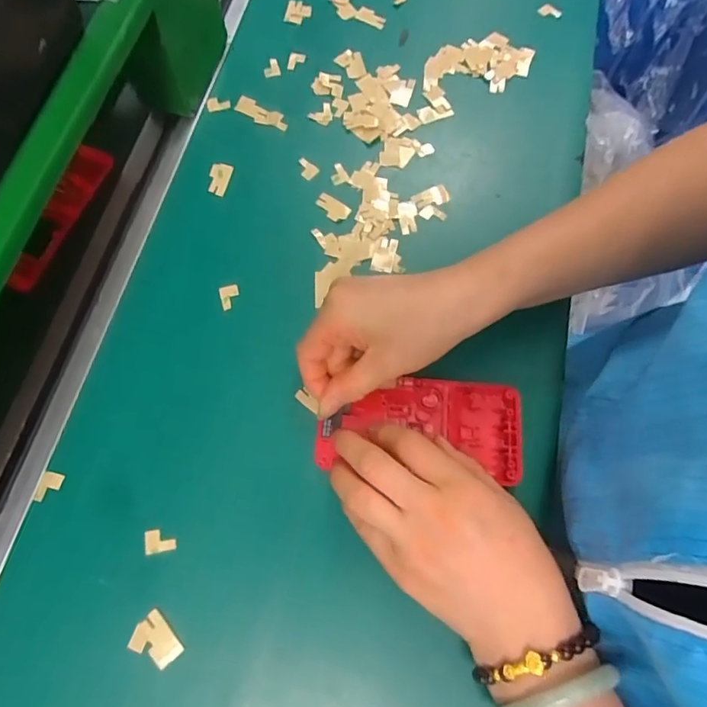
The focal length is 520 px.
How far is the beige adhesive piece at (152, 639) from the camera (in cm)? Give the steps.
Edges: (136, 624), (173, 661)
Real size ≈ 2.9 cm
Size in the image = sqrt((173 - 136)^2 + (661 - 624)^2) = 52 px
Depth = focal length * real size / size in the image = 520 * 2.9 / 52 = 29.0 cm
